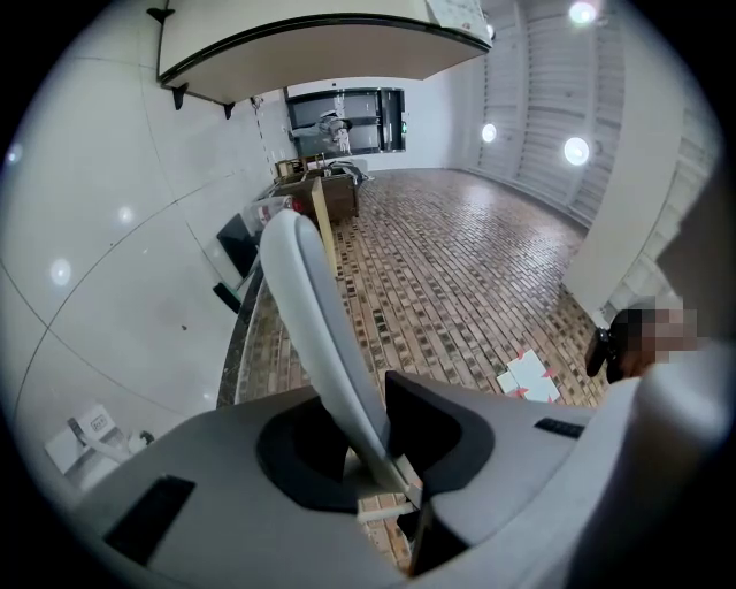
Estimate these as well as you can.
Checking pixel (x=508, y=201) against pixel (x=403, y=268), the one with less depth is pixel (x=403, y=268).
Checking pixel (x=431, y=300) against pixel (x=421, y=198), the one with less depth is pixel (x=431, y=300).
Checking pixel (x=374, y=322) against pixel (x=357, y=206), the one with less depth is pixel (x=374, y=322).
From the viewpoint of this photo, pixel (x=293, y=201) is 1.39 metres away.
